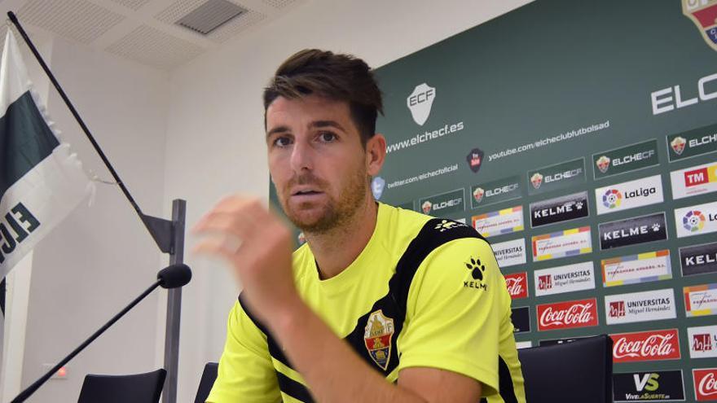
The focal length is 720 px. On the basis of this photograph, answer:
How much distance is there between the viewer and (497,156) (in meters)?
3.03

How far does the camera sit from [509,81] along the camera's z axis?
10.0ft

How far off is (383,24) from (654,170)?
1685mm

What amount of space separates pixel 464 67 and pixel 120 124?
2.47 meters

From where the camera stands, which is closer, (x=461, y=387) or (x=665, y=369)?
(x=461, y=387)

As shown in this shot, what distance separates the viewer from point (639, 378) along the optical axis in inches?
97.3

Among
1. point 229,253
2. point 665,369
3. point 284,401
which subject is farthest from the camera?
point 665,369

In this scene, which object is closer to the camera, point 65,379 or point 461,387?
point 461,387

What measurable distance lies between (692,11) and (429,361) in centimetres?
204

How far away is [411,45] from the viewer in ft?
11.6

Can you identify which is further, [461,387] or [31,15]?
[31,15]

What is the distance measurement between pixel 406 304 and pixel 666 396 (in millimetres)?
1528

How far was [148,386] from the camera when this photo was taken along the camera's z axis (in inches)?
96.6

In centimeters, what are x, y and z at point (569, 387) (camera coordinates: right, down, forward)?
(39, 35, 133)

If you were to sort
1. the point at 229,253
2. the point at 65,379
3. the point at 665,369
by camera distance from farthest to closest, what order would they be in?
1. the point at 65,379
2. the point at 665,369
3. the point at 229,253

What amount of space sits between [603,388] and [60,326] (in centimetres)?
354

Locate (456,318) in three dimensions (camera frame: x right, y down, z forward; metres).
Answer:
(0.16, 0.19, 1.13)

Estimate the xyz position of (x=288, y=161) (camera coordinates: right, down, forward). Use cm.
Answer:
(-13, -8, 137)

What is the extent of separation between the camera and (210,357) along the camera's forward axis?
13.4 ft

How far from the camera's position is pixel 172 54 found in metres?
4.73

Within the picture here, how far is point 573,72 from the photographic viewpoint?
2.85 metres

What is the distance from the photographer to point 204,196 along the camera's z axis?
4477mm

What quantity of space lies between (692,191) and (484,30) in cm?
119
